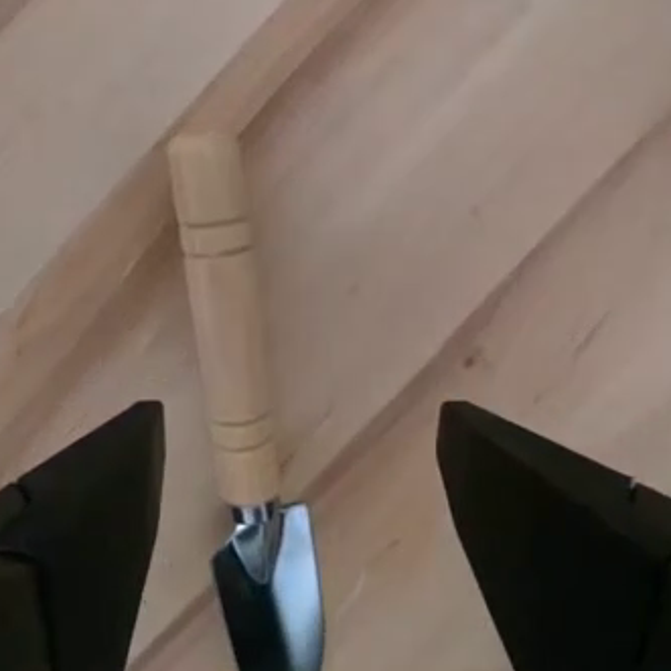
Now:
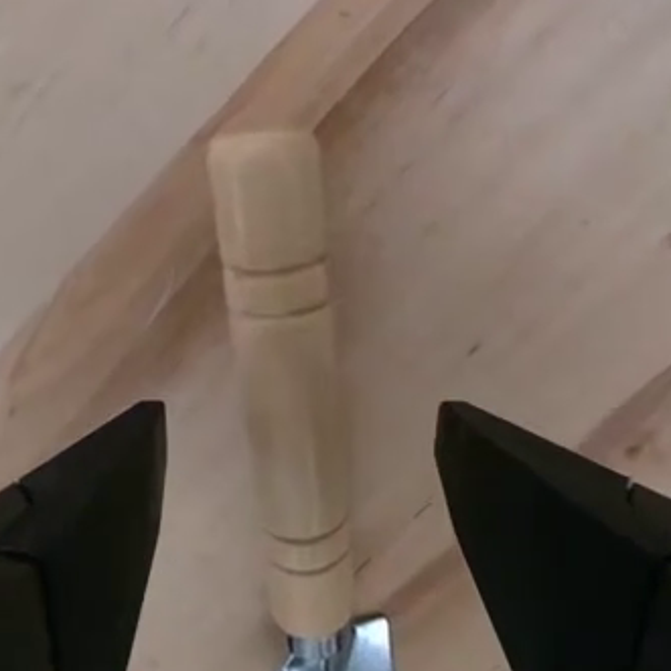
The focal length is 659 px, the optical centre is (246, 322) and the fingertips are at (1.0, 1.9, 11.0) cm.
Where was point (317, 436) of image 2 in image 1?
[246, 342]
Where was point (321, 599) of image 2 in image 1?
[252, 472]
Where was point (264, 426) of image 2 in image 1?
[207, 334]
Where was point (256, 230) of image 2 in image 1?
[201, 197]
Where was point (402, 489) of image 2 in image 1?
[313, 392]
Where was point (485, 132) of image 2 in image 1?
[352, 137]
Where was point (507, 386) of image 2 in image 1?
[378, 315]
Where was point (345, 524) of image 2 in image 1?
[270, 415]
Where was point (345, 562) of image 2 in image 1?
[270, 445]
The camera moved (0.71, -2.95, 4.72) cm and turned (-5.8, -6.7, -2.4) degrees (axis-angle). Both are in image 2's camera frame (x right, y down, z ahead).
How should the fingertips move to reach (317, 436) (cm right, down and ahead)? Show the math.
Match in image 1: (246, 342)
Lens distortion: small
Without the rotation = (246, 342) rotated by (5.8, 6.7, 2.4) degrees = (324, 277)
Disparity in y = 277 - 436 = -159 px
Pixels from centre = 277 - 322 = -45 px
Depth = (focal length · move down - pixels from centre · move ahead) / disparity = (659 · (-2.95) - (-45) · 4.72) / (-159) = (-1944.05 - (-212.4)) / (-159) = -1731.65 / (-159) = 10.9 cm
Right of the camera = (x - centre x) · depth / focal length = (317 - 246) · 10.9 / 659 = 1.2 cm
Down from the camera = (y - centre y) · depth / focal length = (436 - 322) · 10.9 / 659 = 1.9 cm
Offset = (right, down, depth) - fingertips = (1.2, 1.9, 10.9) - (1.0, 1.9, 11.0) = (0.2, 0.0, -0.1) cm
Between the fingers? yes
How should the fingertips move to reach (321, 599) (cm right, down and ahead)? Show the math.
Match in image 1: (252, 472)
Lens distortion: small
Without the rotation = (252, 472) rotated by (5.8, 6.7, 2.4) degrees = (324, 406)
Disparity in y = 406 - 599 = -193 px
Pixels from centre = 406 - 322 = 84 px
Depth = (focal length · move down - pixels from centre · move ahead) / disparity = (659 · (-2.95) - 84 · 4.72) / (-193) = (-1944.05 - 396.48) / (-193) = -2340.53 / (-193) = 12.1 cm
Right of the camera = (x - centre x) · depth / focal length = (321 - 246) · 12.1 / 659 = 1.4 cm
Down from the camera = (y - centre y) · depth / focal length = (599 - 322) · 12.1 / 659 = 5.1 cm
Offset = (right, down, depth) - fingertips = (1.4, 5.1, 12.1) - (1.0, 1.9, 11.0) = (0.4, 3.2, 1.1) cm
Between the fingers? no
